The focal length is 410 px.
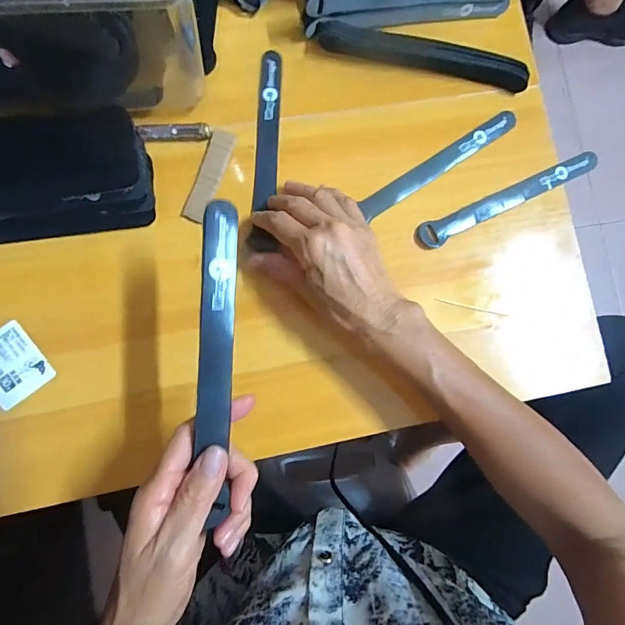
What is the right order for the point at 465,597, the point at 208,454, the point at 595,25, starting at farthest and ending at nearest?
the point at 595,25 > the point at 465,597 > the point at 208,454

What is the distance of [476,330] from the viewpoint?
0.383 m

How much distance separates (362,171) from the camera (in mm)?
393

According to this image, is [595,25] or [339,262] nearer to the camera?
[339,262]

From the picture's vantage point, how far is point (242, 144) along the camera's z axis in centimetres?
38.7

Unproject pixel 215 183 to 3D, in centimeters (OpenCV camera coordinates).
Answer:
(-8.6, -11.6, 37.8)

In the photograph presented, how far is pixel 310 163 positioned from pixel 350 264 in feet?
0.452

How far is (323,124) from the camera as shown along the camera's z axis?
0.396m

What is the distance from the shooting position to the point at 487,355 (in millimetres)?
380

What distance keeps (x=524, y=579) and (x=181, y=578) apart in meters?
0.417

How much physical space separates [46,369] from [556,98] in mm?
1211

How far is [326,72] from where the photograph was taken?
40.1cm

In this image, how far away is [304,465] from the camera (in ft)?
2.336

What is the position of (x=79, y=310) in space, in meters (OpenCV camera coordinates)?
(-0.198, -0.001, 0.366)

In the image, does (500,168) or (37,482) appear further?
(500,168)

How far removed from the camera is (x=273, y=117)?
0.393 metres

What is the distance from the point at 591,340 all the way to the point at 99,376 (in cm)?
44.9

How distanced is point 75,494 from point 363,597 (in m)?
0.241

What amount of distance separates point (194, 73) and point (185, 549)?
1.253ft

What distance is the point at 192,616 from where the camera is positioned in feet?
1.249

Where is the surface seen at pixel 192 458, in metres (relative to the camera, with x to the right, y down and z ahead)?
(-0.072, 0.089, 0.255)

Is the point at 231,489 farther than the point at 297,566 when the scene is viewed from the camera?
No

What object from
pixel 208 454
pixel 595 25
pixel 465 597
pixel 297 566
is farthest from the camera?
pixel 595 25
